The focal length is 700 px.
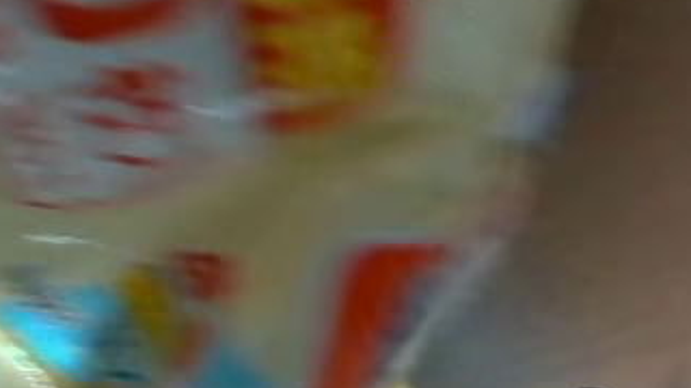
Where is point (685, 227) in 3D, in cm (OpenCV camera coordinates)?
(10.8, 1.1, 25.0)

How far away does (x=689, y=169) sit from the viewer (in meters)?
0.233

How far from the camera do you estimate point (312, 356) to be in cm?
6.4

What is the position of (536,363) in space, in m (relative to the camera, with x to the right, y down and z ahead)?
(0.059, 0.054, 0.233)

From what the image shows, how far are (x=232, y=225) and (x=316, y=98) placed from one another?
0.047 ft

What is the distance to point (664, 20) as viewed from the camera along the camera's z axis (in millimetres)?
188

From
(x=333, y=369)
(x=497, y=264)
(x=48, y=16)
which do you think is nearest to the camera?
(x=48, y=16)

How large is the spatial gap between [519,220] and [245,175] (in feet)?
0.471

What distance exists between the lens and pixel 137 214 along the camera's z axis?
5.8 centimetres

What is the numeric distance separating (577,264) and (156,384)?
16.9cm

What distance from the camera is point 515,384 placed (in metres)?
0.232

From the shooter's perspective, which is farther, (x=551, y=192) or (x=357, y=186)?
(x=551, y=192)

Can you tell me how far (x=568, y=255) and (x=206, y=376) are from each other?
6.51 inches

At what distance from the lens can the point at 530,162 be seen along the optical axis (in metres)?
0.180

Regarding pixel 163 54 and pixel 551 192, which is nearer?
pixel 163 54

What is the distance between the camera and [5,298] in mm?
65

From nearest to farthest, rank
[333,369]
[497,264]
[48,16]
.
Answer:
[48,16], [333,369], [497,264]

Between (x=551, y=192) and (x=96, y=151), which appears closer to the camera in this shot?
(x=96, y=151)

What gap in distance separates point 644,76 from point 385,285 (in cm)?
15.4

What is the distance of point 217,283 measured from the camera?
64 millimetres

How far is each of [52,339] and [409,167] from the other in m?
0.043

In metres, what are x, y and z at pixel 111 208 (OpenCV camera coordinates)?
(-0.020, 0.001, 0.057)

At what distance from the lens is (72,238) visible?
0.059m
